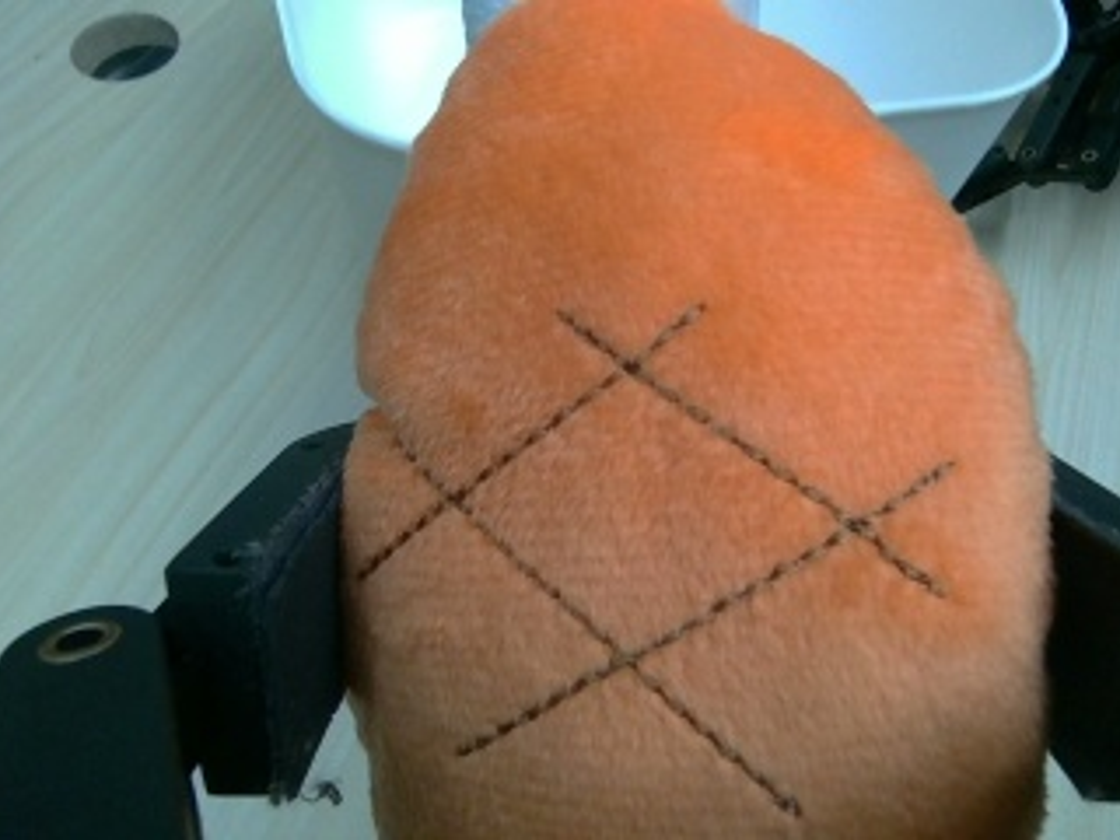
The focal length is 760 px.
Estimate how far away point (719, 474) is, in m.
0.06
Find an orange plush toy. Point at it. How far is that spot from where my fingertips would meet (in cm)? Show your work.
Where the fingertips would meet: at (653, 470), depth ~ 11.4 cm
Orange plush toy: at (698, 582), depth ~ 6.3 cm
Forward = object depth - fingertip depth = 6.3 - 11.4 = -5.1 cm
Right of the fingertips ~ -0.1 cm
Down from the fingertips ~ 0.6 cm
Straight-line distance = sqrt(forward**2 + right**2 + down**2) = sqrt((-5.1)**2 + (-0.1)**2 + 0.6**2) = 5.1 cm
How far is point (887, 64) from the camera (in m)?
0.24
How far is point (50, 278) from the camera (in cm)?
30.3
